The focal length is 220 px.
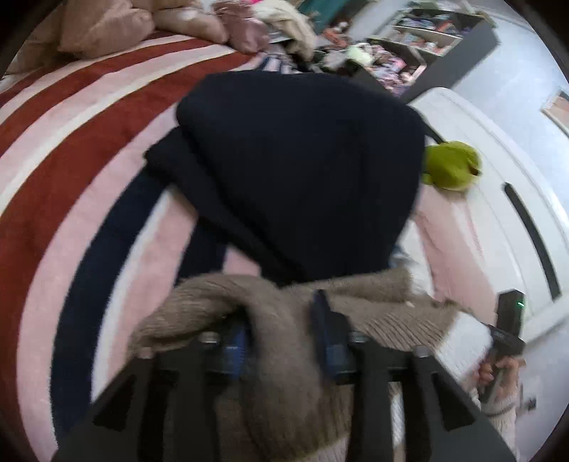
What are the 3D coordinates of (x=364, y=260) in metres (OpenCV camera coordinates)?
(0.066, 0.017, 0.167)

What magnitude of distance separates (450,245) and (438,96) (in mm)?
1216

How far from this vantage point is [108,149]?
14.8cm

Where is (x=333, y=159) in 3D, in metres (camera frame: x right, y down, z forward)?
(0.041, -0.066, 0.166)

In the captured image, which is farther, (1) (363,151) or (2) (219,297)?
(1) (363,151)

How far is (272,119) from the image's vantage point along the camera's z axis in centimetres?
17.0

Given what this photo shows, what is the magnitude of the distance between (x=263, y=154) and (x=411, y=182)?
0.13 metres

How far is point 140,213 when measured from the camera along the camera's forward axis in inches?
5.74

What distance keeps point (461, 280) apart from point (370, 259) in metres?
0.41

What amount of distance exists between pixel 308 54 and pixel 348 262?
1940 mm

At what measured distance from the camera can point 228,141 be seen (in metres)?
0.16

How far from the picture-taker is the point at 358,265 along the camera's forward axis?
6.60 inches

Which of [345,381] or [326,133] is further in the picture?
[326,133]

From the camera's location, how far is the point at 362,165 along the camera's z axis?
0.17 metres

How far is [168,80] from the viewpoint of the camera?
10.32 inches

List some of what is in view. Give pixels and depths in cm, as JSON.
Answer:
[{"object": "brown sweater", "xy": [277, 320], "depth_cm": 9.5}]

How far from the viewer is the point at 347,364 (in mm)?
66

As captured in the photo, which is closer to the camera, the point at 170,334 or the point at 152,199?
the point at 170,334
